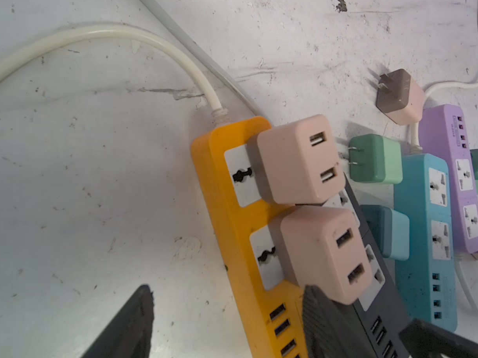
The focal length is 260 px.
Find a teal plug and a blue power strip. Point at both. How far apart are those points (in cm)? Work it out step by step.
Teal plug: at (375, 151), depth: about 23.7 cm
Blue power strip: at (424, 274), depth: about 24.6 cm
Gap in the image plane: about 12.0 cm
Depth gap = 24.6 - 23.7 = 0.9 cm
Total distance = sqrt(gap in the image plane^2 + depth gap^2) = sqrt(12.0^2 + 0.9^2) = 12.0 cm
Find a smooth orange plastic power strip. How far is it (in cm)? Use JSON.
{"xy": [236, 221], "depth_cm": 15.6}
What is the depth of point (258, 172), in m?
0.165
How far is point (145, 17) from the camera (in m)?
0.180
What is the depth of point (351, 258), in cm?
13.4
